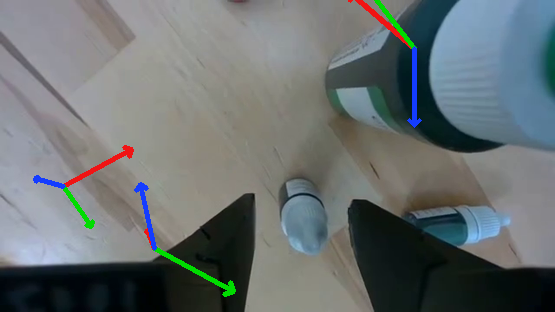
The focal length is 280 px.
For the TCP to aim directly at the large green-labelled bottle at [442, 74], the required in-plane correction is one inch right and two inches up.
